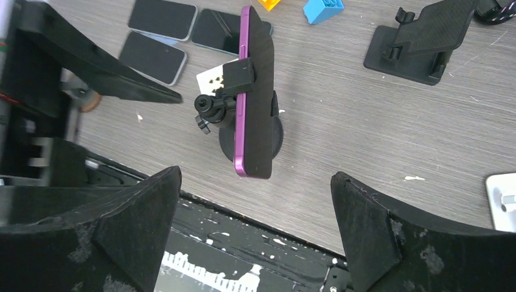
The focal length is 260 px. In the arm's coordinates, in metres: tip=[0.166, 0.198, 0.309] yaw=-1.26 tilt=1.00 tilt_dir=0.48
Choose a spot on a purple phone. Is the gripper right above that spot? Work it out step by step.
Purple phone: at (242, 140)
Where the gripper would land: (302, 173)
Offset right in the image ≈ -0.021 m
Offset up in the image ≈ 0.026 m
Image right, in the arm's axes = (cos(yaw), sin(yaw)) = (cos(-1.26), sin(-1.26)) = (0.306, -0.952)
Image up, in the arm's axes = (-sin(yaw), cos(yaw)) = (0.952, 0.306)
Move = offset right × image right + offset up × image up = -0.021 × (0.306, -0.952) + 0.026 × (0.952, 0.306) = (0.018, 0.028) m
Target = tip + move = (0.166, 0.198) + (0.018, 0.028) = (0.184, 0.226) m
Distance to move = √(0.018² + 0.028²) = 0.033 m
Lined up (within 0.02 m)? 0.033 ≥ 0.02, so no
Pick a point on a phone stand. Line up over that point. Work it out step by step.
Phone stand: at (411, 48)
Where the gripper would land: (302, 173)
Offset right in the image ≈ 0.149 m
Offset up in the image ≈ 0.160 m
Image right, in the arm's axes = (cos(yaw), sin(yaw)) = (cos(-1.26), sin(-1.26)) = (0.306, -0.952)
Image up, in the arm's axes = (-sin(yaw), cos(yaw)) = (0.952, 0.306)
Move = offset right × image right + offset up × image up = 0.149 × (0.306, -0.952) + 0.160 × (0.952, 0.306) = (0.198, -0.093) m
Target = tip + move = (0.166, 0.198) + (0.198, -0.093) = (0.364, 0.105) m
Distance to move = √(0.198² + (-0.093)²) = 0.219 m
Lined up before the move (within 0.02 m)? 0.219 ≥ 0.02, so no
